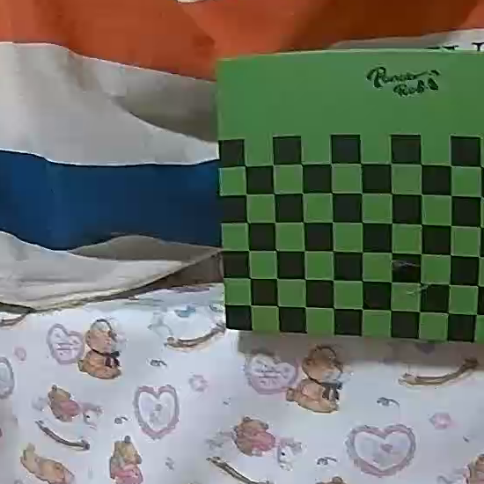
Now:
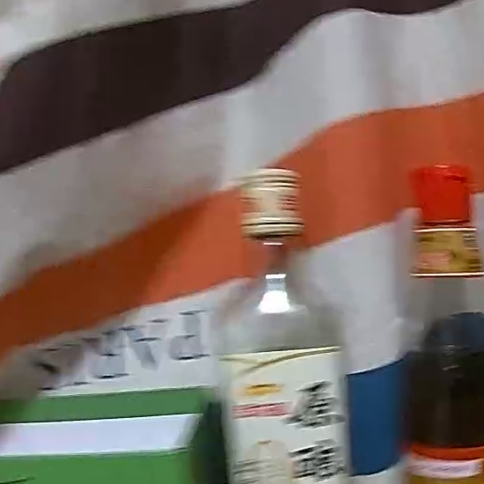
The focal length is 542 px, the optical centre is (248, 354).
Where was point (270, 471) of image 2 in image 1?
out of view
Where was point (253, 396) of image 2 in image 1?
out of view
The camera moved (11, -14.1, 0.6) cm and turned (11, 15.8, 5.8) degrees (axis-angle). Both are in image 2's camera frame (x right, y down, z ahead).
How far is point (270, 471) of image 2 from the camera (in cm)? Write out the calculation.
In image 1: out of view, so can't triangulate
Depth by eye ~ 28.4 cm
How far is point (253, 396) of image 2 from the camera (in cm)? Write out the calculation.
In image 1: out of view, so can't triangulate
Depth by eye ~ 28.0 cm
